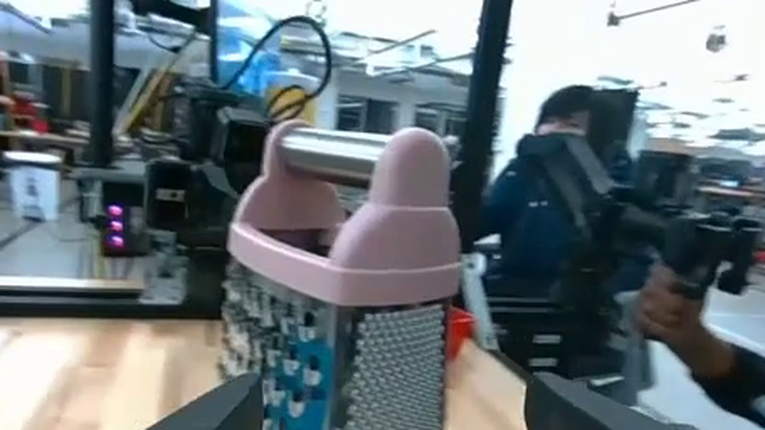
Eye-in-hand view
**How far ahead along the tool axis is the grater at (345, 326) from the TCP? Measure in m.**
~0.107 metres

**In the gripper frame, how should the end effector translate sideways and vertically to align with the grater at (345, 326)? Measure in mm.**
left 12 millimetres and down 31 millimetres

